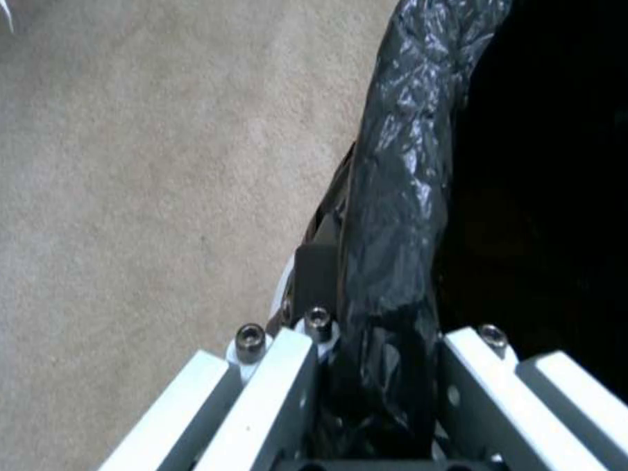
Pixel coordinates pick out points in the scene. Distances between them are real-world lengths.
Distance of the spot at pixel (91, 373) relative to the spot at pixel (159, 103)? Round it.
~12 in.
What depth does the camera see the spot at pixel (82, 329) at? Round it.
~16 in.
Is the spot at pixel (91, 373) out past 7 in from the camera? Return a boolean.
True
how about the spot at pixel (70, 234), is it farther than 10 in from the camera
Return a boolean.
True
Range to the spot at pixel (207, 203)? Round it.
~20 in.
how far is the spot at pixel (89, 77) from the spot at pixel (70, 234) in real life
Round it.
~8 in.
